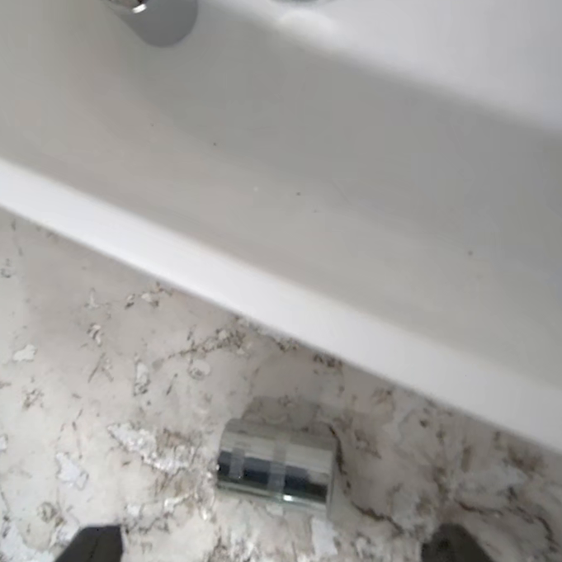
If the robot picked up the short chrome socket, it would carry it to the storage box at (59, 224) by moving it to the left in the frame.
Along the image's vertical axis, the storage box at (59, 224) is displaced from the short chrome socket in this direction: up.
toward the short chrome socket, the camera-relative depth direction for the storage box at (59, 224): farther
